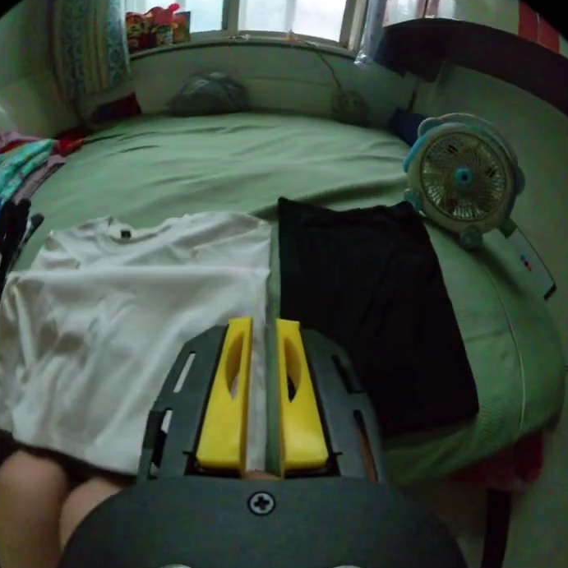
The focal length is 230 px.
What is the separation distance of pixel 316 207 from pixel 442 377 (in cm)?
37.8

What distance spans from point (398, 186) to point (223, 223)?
1.783 ft

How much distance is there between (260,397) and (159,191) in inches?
21.16

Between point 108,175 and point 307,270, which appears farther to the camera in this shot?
point 108,175

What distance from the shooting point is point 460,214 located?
518 millimetres

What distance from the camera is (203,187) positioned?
0.53 meters

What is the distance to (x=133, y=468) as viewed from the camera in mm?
174

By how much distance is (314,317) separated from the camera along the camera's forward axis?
1.030ft

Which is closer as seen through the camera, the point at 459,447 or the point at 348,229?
the point at 459,447

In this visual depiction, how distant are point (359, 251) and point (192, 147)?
0.73 m

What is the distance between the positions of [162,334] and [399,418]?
1.112 ft

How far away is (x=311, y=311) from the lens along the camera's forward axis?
321mm

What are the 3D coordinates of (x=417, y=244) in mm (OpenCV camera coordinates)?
(277, -92, 442)

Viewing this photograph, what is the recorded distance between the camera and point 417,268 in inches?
15.91

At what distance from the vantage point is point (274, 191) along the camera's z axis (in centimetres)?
54.1

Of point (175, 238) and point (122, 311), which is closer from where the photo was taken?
point (122, 311)

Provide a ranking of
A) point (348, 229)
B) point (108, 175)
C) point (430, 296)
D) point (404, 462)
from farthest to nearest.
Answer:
1. point (108, 175)
2. point (348, 229)
3. point (430, 296)
4. point (404, 462)

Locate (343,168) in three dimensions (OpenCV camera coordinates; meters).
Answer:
(0.193, -0.384, 0.711)

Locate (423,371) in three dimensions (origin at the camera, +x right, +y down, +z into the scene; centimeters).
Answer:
(20.5, 11.8, 28.3)

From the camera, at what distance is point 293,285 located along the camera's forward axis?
348mm

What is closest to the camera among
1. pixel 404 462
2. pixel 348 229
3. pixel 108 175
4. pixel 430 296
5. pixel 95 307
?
pixel 404 462

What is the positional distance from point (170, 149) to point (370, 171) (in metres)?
0.71

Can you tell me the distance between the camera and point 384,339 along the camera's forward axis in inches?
11.96
